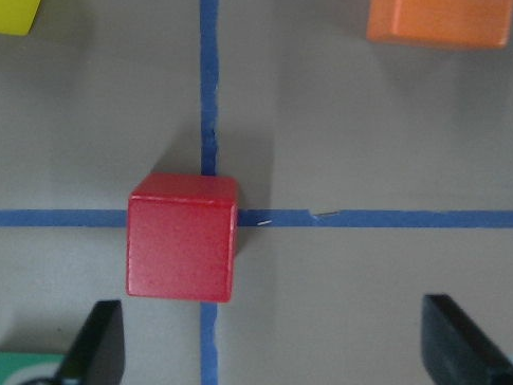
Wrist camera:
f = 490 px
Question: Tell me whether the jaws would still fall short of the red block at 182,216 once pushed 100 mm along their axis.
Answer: Nope.

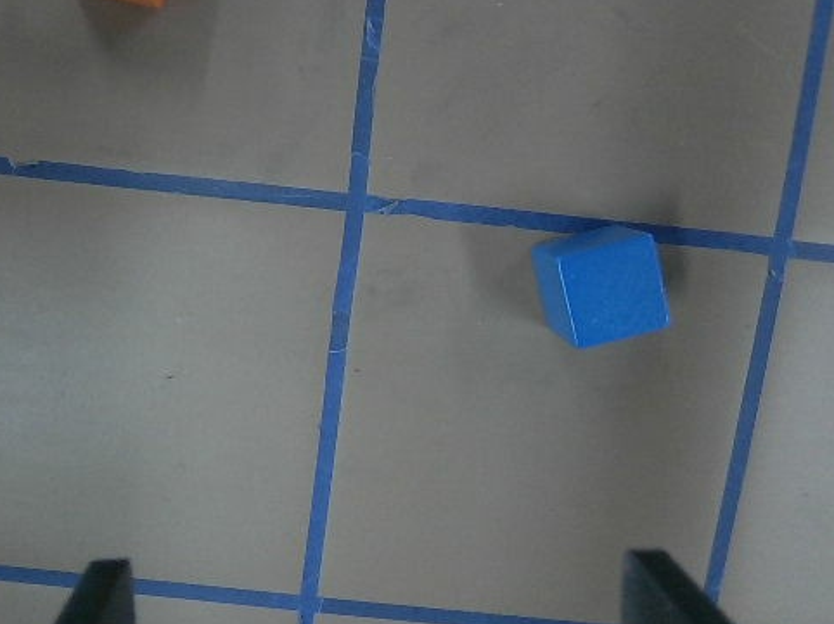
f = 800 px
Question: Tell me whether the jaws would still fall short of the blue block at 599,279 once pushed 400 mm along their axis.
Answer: Nope.

